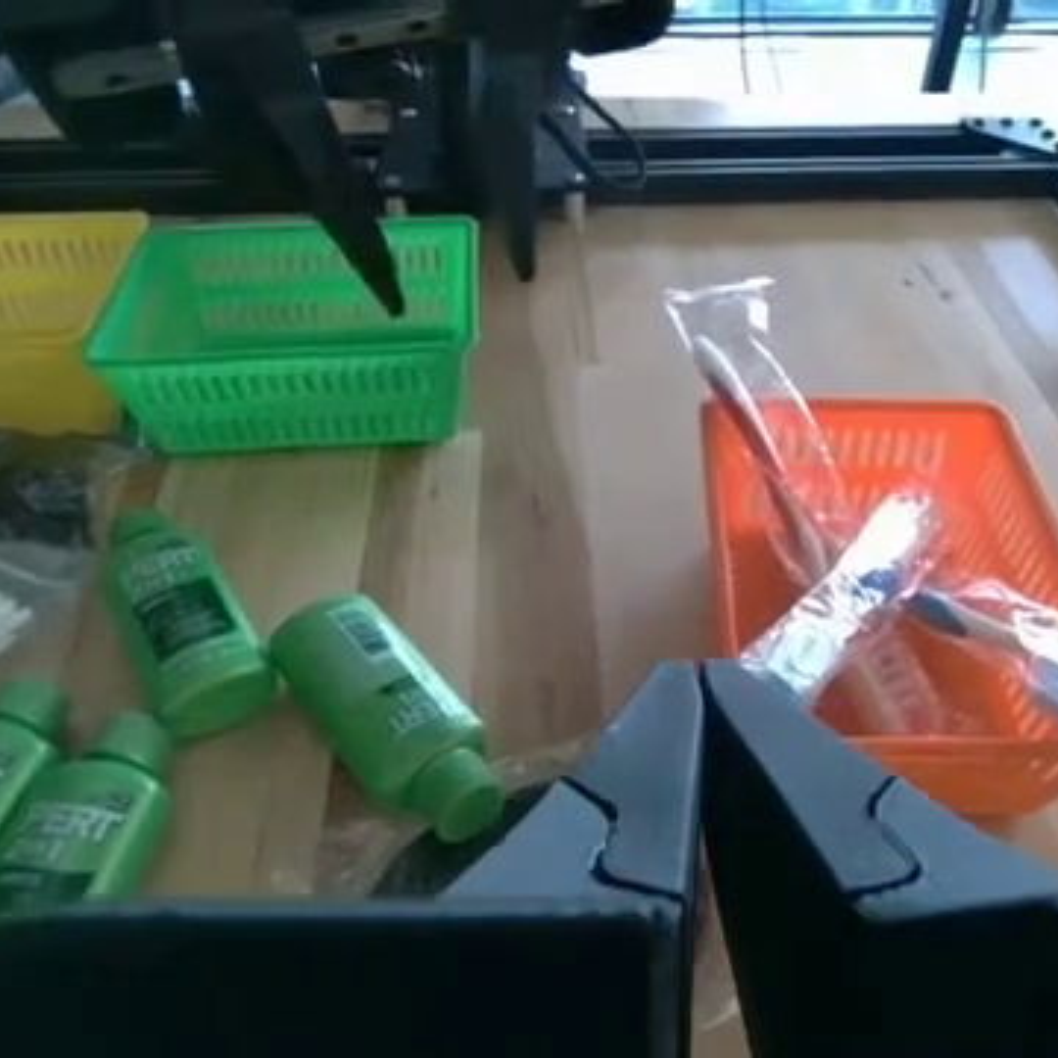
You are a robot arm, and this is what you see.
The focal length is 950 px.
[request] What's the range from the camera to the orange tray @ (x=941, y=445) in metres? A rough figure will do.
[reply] About 0.35 m.
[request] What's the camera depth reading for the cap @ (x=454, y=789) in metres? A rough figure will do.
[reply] About 0.26 m.
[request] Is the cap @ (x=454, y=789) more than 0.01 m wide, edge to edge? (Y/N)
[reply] Y.
